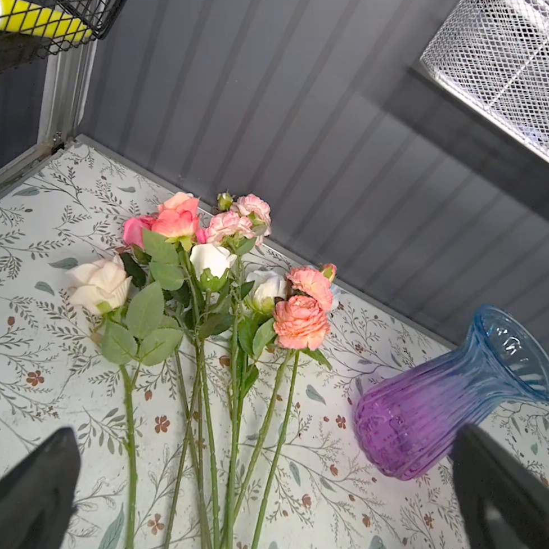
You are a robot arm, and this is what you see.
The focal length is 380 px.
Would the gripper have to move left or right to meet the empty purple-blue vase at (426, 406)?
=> right
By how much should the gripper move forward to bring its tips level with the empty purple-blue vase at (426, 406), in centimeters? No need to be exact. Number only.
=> 23
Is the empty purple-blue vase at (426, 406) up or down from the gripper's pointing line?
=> down
